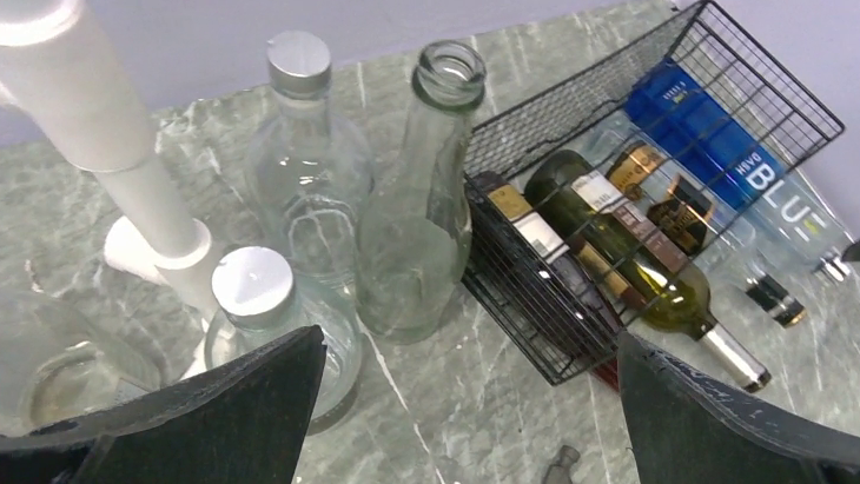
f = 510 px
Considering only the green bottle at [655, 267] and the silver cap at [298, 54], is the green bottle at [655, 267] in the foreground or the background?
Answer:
the background
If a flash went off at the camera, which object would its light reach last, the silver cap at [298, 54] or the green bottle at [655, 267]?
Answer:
the green bottle
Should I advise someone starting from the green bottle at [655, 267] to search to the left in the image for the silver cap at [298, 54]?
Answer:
yes
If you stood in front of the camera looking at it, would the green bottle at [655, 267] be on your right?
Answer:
no
